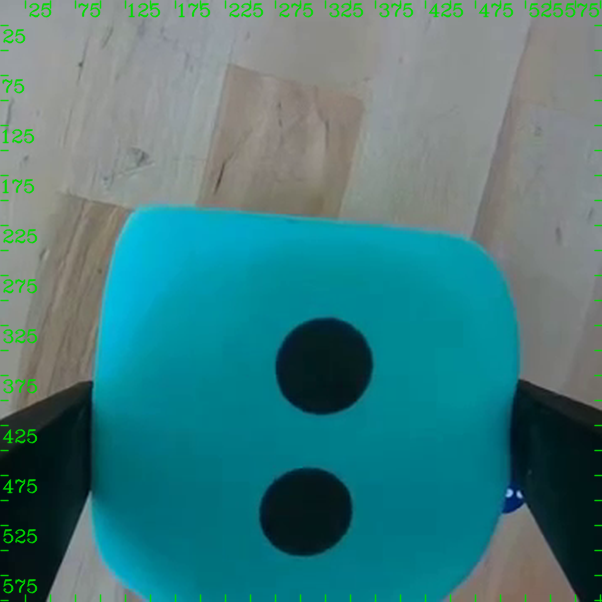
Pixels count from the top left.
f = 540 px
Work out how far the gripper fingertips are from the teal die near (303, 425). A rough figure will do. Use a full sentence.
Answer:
The straight-line distance between the gripper tips and the teal die near (303, 425) is 15mm.
